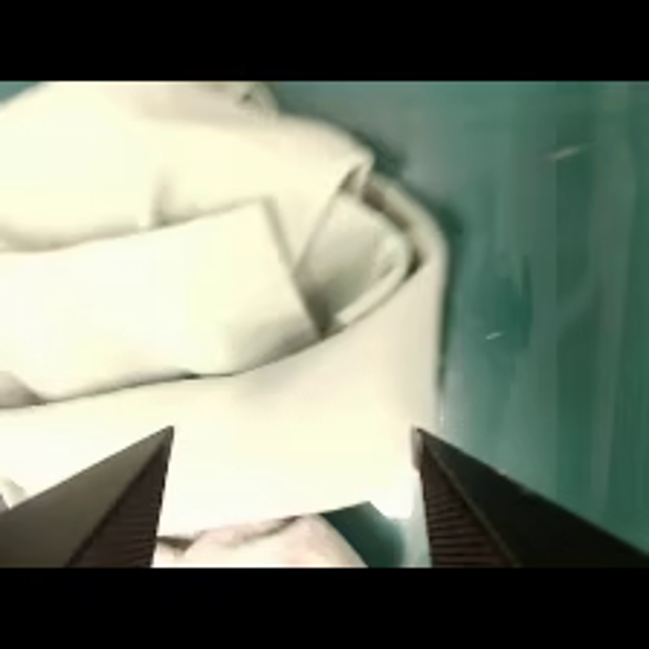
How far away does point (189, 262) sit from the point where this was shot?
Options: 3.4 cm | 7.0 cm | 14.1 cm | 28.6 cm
28.6 cm
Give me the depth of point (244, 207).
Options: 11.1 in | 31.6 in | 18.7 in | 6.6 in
11.1 in
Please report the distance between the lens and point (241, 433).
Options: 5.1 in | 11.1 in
11.1 in
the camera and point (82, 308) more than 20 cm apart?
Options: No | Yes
Yes
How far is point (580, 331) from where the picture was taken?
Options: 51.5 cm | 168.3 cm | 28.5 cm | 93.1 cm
28.5 cm
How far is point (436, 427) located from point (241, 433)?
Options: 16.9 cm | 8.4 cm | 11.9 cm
8.4 cm
